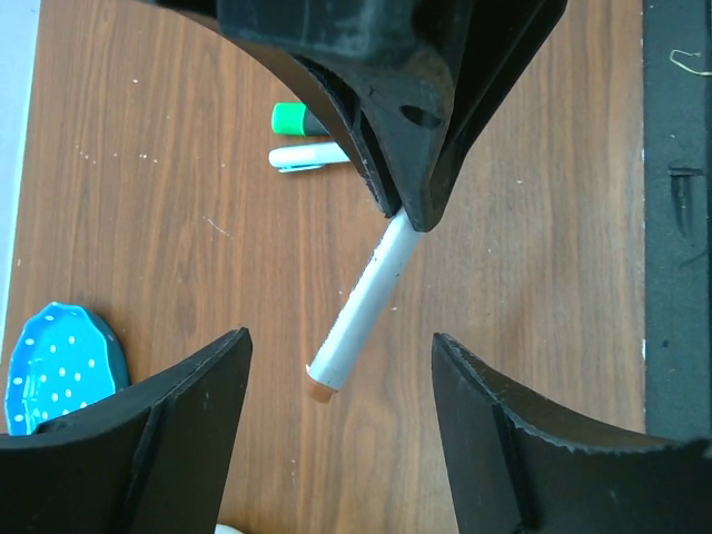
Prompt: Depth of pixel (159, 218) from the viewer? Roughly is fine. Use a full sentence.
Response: Along the camera's viewing axis, pixel (159, 218) is 0.44 meters out.

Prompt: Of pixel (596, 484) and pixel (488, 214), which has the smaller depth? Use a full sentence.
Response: Looking at pixel (596, 484) and pixel (488, 214), the camera sits closer to pixel (596, 484).

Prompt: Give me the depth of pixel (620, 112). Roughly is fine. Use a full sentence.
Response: Seen from the camera, pixel (620, 112) lies at a depth of 0.26 meters.

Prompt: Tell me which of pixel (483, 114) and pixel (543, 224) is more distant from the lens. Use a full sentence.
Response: Between pixel (483, 114) and pixel (543, 224), the greater distance from the camera belongs to pixel (543, 224).

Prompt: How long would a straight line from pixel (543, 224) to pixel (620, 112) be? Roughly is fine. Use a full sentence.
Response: In the real scene, pixel (543, 224) and pixel (620, 112) are separated by 0.08 meters, point to point.

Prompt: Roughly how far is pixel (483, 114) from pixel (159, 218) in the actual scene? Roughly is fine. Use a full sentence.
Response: The 3D distance between pixel (483, 114) and pixel (159, 218) comes to 0.39 meters.

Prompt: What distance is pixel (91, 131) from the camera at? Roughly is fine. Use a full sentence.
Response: Pixel (91, 131) is at a depth of 0.51 meters.

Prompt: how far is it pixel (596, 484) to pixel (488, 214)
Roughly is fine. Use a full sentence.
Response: Pixel (596, 484) and pixel (488, 214) sit about 0.26 meters from each other.

